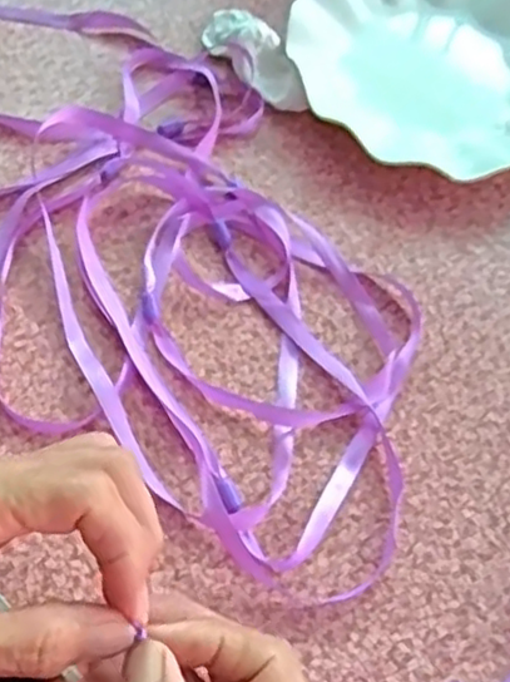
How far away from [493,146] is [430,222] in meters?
0.059

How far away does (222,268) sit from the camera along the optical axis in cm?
43.2

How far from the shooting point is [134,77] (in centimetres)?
48.4

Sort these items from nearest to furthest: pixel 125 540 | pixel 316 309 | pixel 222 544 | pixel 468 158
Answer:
1. pixel 125 540
2. pixel 222 544
3. pixel 316 309
4. pixel 468 158

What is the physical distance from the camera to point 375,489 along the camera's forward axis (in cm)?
38.3

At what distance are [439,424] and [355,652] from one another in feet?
0.409

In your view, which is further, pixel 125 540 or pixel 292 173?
pixel 292 173

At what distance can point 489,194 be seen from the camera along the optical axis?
1.587 ft

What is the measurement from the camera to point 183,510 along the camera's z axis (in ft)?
1.187

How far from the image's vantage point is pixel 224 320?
41.7 centimetres

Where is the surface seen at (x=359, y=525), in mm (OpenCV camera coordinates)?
(50, 89, 373)

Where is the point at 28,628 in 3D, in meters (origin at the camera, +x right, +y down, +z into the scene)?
(-0.069, 0.088, 0.227)

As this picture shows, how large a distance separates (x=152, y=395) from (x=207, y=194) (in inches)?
4.86

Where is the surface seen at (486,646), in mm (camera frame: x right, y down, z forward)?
(105, 139, 354)

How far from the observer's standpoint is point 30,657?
0.224 m

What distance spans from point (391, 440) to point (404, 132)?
0.623 feet

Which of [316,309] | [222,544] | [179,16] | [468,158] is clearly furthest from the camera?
[179,16]

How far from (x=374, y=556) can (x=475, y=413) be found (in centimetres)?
9.7

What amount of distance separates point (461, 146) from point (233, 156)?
0.132 m

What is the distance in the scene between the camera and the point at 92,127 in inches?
17.99

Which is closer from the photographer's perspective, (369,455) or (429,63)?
(369,455)

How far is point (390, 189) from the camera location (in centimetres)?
47.3

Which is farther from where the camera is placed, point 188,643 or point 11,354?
point 11,354
